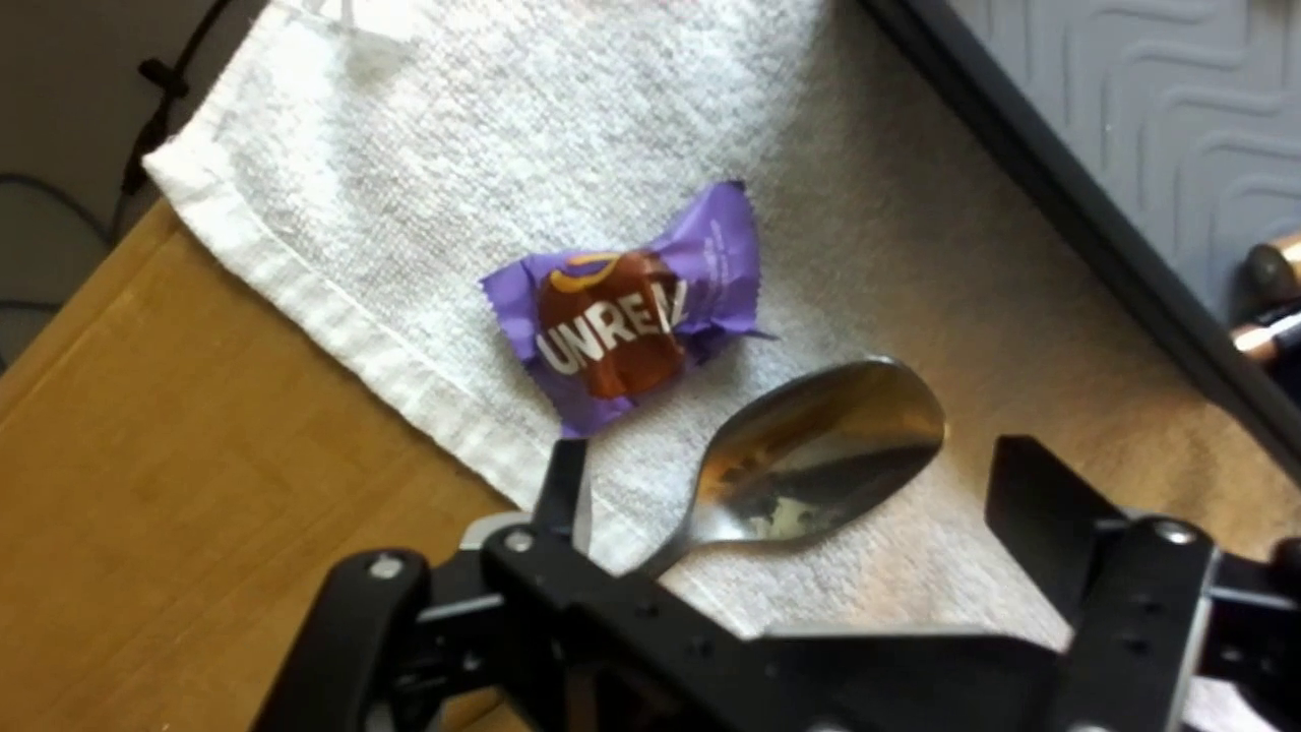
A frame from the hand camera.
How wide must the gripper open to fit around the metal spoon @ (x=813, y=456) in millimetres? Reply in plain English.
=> Roughly 37 mm.
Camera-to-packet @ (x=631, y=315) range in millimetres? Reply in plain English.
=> I'd estimate 163 mm.
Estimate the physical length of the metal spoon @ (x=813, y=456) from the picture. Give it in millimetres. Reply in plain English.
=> It measures roughly 76 mm.
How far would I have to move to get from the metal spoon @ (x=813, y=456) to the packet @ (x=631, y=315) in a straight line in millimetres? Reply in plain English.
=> Somewhere around 53 mm.
